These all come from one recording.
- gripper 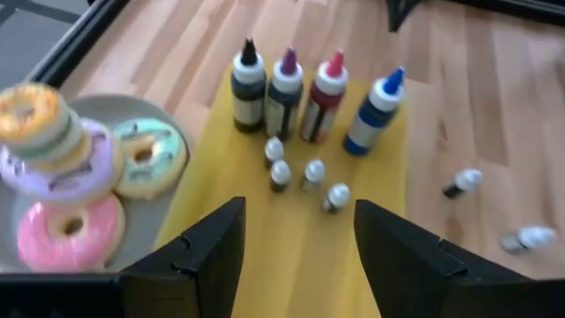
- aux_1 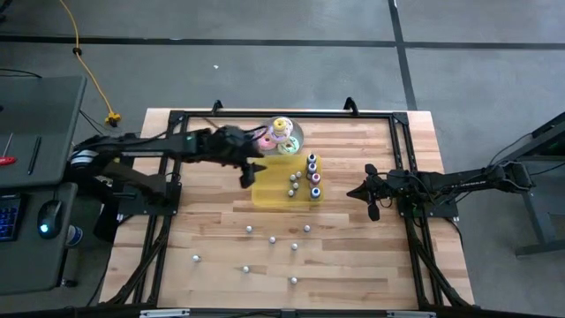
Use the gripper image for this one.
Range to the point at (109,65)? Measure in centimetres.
38.2
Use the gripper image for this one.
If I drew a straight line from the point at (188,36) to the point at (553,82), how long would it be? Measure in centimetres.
52.1
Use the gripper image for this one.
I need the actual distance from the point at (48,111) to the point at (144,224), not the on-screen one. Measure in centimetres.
12.9
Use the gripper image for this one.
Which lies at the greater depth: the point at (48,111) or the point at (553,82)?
point at (553,82)
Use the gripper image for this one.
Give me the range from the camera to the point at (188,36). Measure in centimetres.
41.8
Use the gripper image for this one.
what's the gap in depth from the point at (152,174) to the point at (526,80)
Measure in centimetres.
15.7
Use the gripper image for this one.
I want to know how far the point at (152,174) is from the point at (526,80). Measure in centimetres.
51.0
